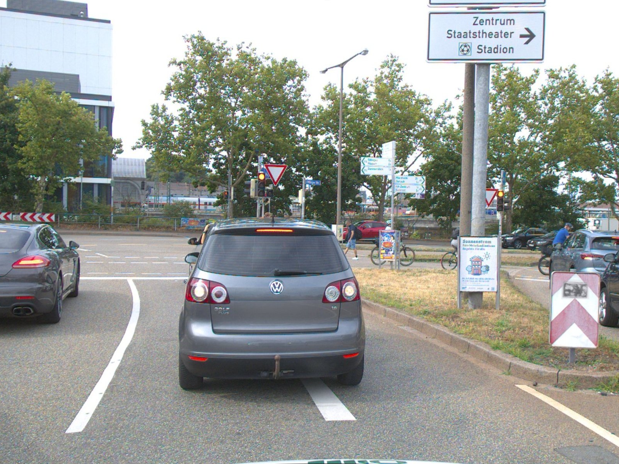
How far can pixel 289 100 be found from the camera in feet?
137

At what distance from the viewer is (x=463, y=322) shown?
874cm

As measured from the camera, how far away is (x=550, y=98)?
1976 inches

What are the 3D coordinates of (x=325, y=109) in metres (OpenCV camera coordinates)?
(1.20, -8.78, 46.96)

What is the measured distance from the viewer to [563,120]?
1940 inches

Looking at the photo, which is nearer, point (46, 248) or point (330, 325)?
point (330, 325)

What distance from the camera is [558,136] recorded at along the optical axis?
163 feet

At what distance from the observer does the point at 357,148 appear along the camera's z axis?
4618 centimetres

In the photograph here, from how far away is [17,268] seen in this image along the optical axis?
327 inches

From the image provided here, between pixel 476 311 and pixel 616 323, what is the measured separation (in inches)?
101

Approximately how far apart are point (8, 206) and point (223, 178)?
1499 cm

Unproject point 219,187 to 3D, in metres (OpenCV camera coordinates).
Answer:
(-7.03, -3.33, 48.83)

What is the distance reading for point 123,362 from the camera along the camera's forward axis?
6792 mm

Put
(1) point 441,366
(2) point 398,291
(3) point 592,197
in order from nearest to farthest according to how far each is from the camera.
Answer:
1. (1) point 441,366
2. (2) point 398,291
3. (3) point 592,197

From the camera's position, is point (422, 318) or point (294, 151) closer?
point (422, 318)

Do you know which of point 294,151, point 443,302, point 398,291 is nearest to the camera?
point 443,302

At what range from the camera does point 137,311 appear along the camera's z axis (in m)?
10.5

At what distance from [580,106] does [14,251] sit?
48.8 meters

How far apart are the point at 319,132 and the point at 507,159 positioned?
15.5 metres

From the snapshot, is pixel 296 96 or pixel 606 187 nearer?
pixel 296 96

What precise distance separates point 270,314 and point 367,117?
40.3 meters

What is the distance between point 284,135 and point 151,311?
111 ft

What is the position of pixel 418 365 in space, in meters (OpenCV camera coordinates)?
(1.17, 1.38, 6.71)
